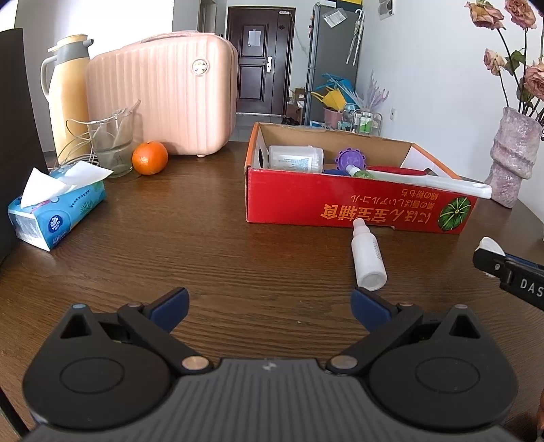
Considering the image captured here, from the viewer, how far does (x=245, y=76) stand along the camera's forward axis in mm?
3956

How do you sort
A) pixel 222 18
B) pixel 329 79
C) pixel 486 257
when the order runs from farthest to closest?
pixel 222 18 → pixel 329 79 → pixel 486 257

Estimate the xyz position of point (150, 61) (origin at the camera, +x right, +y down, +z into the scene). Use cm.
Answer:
(-20.6, -28.3, 33.3)

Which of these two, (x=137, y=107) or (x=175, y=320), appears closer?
(x=175, y=320)

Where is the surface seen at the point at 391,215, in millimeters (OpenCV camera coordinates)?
(149, -14, 289)

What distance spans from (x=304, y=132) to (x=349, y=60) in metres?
2.663

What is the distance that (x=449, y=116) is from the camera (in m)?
0.915

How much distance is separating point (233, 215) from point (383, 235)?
0.614ft

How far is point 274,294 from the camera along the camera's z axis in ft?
0.708

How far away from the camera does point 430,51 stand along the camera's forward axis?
968 millimetres

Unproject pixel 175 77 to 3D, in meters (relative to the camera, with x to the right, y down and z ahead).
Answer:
(-0.161, -0.252, 0.356)

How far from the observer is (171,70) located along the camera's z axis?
0.347 metres

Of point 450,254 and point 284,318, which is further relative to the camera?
point 450,254

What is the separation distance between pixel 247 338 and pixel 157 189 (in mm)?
271

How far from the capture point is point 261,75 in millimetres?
3942

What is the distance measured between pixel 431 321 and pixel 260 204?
0.732ft

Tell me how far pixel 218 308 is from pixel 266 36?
469.3 centimetres

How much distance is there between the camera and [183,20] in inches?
78.00

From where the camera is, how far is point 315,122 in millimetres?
2698

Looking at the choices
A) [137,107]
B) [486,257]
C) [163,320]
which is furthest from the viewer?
[137,107]

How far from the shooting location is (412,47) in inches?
45.43

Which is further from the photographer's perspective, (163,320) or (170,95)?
(170,95)

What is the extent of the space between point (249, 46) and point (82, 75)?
430.4 cm
